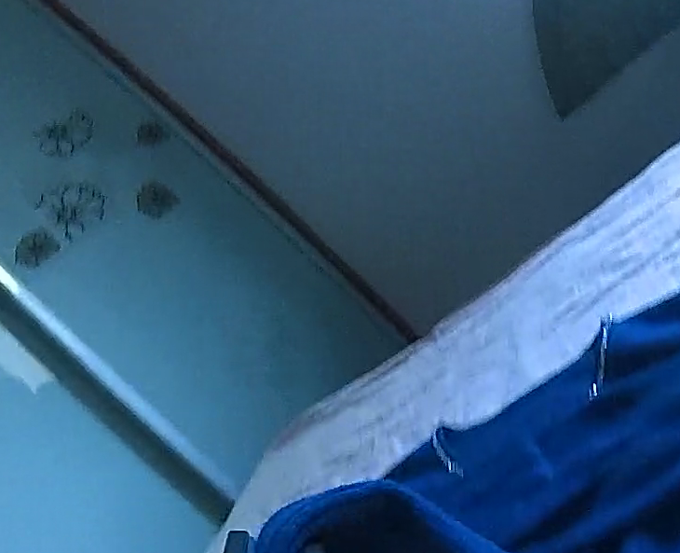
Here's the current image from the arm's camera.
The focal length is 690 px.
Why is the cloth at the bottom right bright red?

It's blue, not red.

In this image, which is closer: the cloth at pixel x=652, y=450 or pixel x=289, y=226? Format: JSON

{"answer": "cloth at pixel x=652, y=450"}

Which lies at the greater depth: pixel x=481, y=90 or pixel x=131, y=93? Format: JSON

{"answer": "pixel x=131, y=93"}

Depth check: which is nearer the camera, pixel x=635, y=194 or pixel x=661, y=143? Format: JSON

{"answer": "pixel x=635, y=194"}

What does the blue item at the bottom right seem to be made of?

It seems to be made of fabric.

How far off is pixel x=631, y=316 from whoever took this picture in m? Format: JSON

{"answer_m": 0.48}

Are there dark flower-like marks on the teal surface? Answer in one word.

Yes

